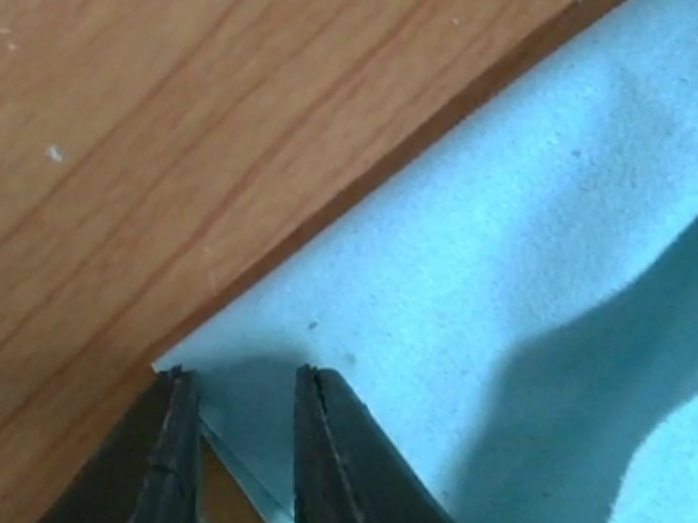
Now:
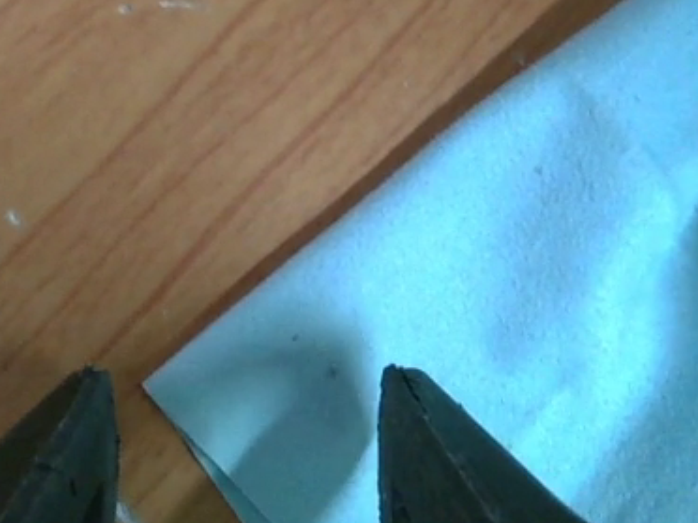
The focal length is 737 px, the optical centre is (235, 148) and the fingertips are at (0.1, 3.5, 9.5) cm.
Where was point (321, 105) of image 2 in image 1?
[368, 43]
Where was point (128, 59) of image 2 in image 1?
out of view
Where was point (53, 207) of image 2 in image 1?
[95, 142]
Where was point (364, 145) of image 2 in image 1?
[413, 83]
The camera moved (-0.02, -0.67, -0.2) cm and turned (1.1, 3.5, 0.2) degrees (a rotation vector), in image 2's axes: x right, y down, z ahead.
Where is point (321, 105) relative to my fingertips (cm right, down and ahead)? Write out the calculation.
Match in image 1: (368, 43)
Lens distortion: small
Without the rotation = (368, 43) rotated by (-1.1, -3.5, -0.2) degrees = (321, 58)
Shift in y = 58 - 105 = -47 px
Pixels from centre = 58 - 148 = -90 px
Depth = (focal length * move down - pixels from centre * move ahead) / shift = (737 * (-0.67) - (-90) * (-0.2)) / (-47) = (-493.79 - 18) / (-47) = -511.79 / (-47) = 10.9 cm
Right of the camera = (x - centre x) * depth / focal length = (321 - 235) * 10.9 / 737 = 1.3 cm
Down from the camera = (y - centre y) * depth / focal length = (105 - 148) * 10.9 / 737 = -0.6 cm
From the fingertips = (right, down, depth) - fingertips = (1.3, -0.6, 10.9) - (0.1, 3.5, 9.5) = (1.2, -4.1, 1.4) cm
Would the fingertips close on that exact spot? no
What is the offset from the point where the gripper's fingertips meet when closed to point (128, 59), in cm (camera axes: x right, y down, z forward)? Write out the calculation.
Match in image 1: out of view, so can't triangulate
Depth by eye: about 10.1 cm
Right of the camera = (x - centre x) * depth / focal length = (128 - 235) * 10.1 / 737 = -1.5 cm
Down from the camera = (y - centre y) * depth / focal length = (59 - 148) * 10.1 / 737 = -1.2 cm
From the fingertips = (right, down, depth) - fingertips = (-1.5, -1.2, 10.1) - (0.1, 3.5, 9.5) = (-1.6, -4.7, 0.6) cm
Would the fingertips close on that exact spot? no
